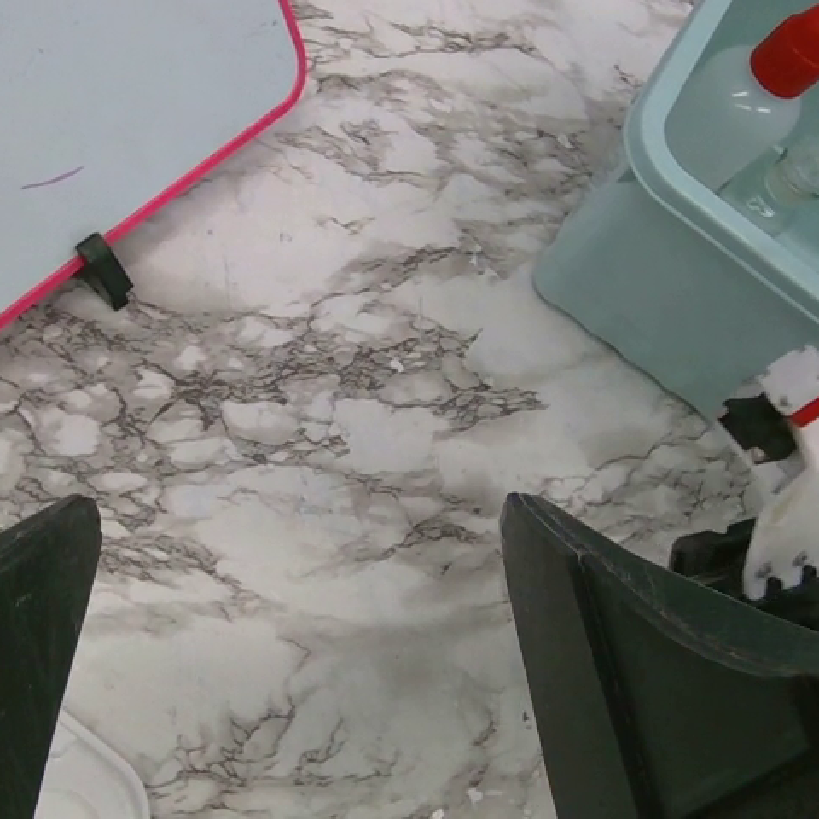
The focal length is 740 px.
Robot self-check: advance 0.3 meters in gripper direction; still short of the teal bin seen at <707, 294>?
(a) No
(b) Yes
a
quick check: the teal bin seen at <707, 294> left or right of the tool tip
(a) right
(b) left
a
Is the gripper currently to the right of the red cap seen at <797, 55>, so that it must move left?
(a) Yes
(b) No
b
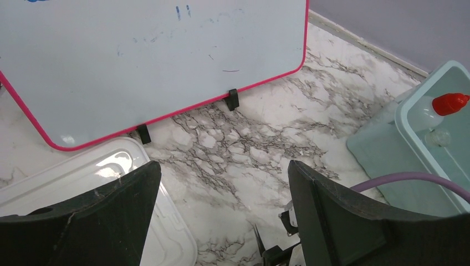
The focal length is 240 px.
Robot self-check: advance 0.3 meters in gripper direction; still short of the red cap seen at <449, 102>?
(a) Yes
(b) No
b
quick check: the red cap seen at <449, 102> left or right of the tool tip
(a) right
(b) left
a
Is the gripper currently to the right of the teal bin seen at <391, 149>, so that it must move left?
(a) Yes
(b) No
b
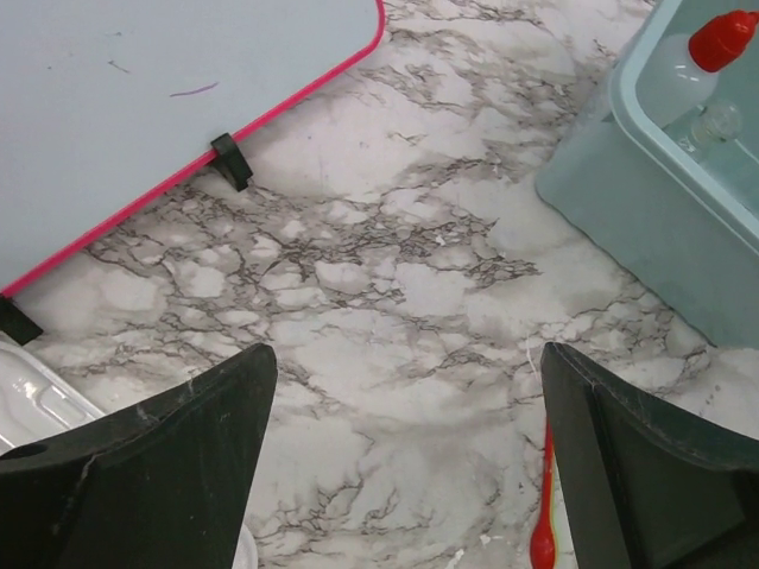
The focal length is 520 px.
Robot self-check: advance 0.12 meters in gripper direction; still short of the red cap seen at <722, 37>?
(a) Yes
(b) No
a
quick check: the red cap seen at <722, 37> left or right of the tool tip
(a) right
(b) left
a
